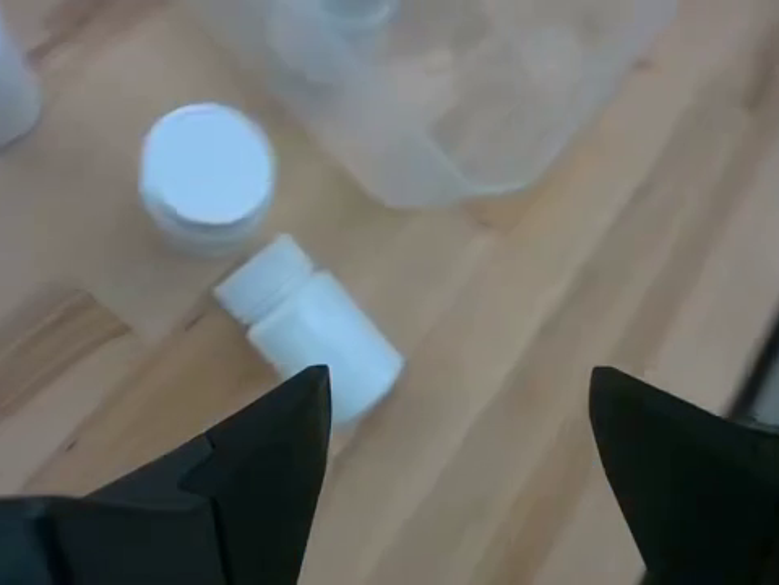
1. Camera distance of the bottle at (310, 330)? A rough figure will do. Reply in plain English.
Along the camera's viewing axis, the bottle at (310, 330) is 8 inches out.
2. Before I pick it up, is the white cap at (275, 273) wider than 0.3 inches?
Yes
